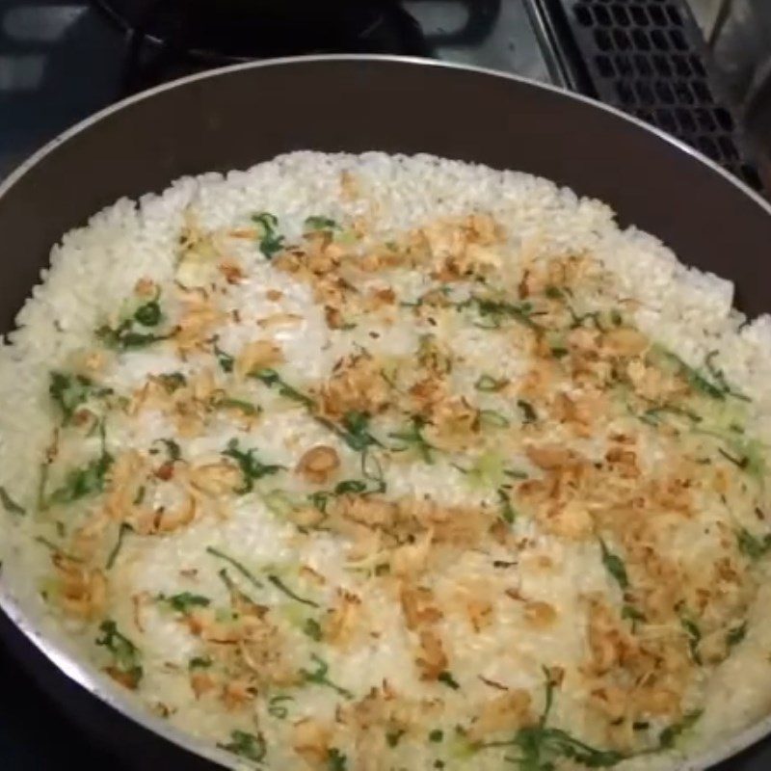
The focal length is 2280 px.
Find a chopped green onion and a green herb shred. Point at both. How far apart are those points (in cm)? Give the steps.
Chopped green onion: at (236, 566), depth ≈ 73.0 cm
Green herb shred: at (83, 481), depth ≈ 74.1 cm
Offset across the image ≈ 5.7 cm
Depth offset = 74.1 - 73.0 = 1.1 cm
Total distance = √(offset across the image² + depth offset²) = √(5.7² + 1.1²) = 5.8 cm
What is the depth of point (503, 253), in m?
0.848
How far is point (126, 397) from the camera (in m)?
0.772
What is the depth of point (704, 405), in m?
0.813
